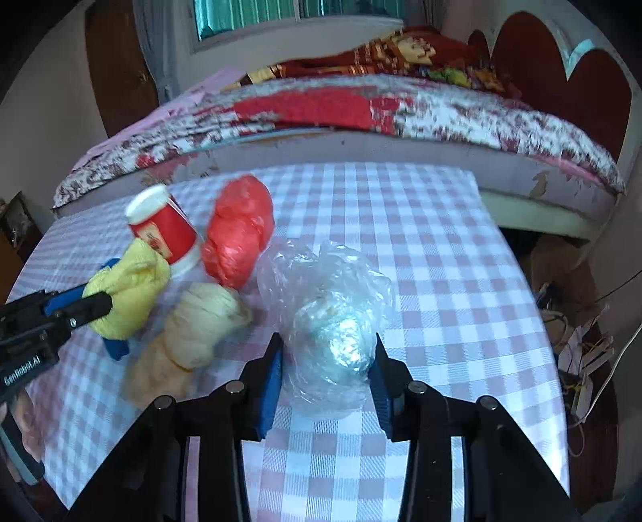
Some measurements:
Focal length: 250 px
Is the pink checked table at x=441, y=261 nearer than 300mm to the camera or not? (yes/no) Yes
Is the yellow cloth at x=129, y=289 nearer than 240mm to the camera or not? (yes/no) Yes
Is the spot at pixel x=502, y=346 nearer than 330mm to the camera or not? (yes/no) Yes
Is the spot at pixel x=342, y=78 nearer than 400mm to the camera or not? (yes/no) No
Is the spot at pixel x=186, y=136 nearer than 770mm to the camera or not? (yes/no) Yes
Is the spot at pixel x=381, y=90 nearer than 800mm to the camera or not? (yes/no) Yes
